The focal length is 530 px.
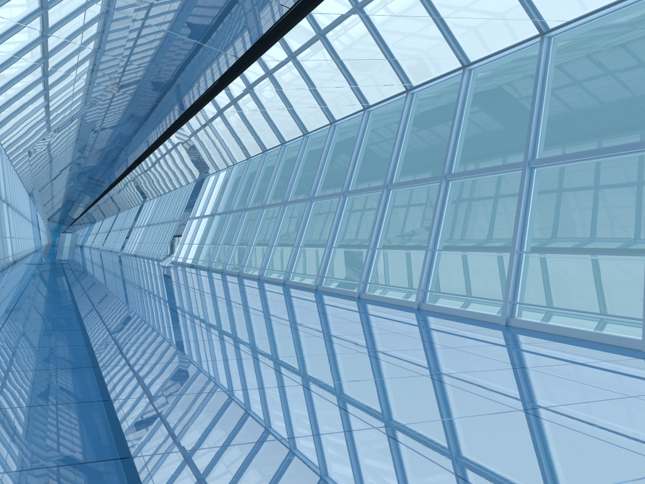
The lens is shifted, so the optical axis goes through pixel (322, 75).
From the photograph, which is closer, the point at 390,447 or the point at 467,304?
the point at 390,447

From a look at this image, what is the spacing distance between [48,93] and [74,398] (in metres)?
10.5

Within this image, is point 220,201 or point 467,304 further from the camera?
point 467,304

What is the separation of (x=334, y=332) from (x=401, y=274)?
35.4 m

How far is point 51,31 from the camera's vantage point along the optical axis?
8626mm

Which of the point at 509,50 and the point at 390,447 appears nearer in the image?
the point at 390,447

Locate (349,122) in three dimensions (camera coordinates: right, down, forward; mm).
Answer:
(2161, 3693, 42064)

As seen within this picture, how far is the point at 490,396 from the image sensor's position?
349 cm

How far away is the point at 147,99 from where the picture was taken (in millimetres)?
11033

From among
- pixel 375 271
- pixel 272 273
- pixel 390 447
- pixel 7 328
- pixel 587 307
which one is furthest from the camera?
pixel 587 307

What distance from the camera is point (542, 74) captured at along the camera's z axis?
8.75 metres

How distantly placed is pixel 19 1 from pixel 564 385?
8.01 m

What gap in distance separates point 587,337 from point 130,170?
19.0 meters

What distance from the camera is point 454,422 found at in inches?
115

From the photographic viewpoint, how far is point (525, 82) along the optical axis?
5382 cm

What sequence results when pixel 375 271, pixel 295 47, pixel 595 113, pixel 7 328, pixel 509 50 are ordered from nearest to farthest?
pixel 7 328 < pixel 295 47 < pixel 509 50 < pixel 375 271 < pixel 595 113

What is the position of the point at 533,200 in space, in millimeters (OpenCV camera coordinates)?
(19708, 11650, 49734)

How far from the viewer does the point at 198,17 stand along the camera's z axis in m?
6.98

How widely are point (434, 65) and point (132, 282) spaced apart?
28.4 feet

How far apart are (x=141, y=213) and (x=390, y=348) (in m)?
39.0

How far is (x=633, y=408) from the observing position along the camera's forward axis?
10.9 ft

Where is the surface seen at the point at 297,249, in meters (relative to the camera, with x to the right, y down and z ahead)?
(-0.67, 4.70, 14.39)

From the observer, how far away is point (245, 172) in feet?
74.1
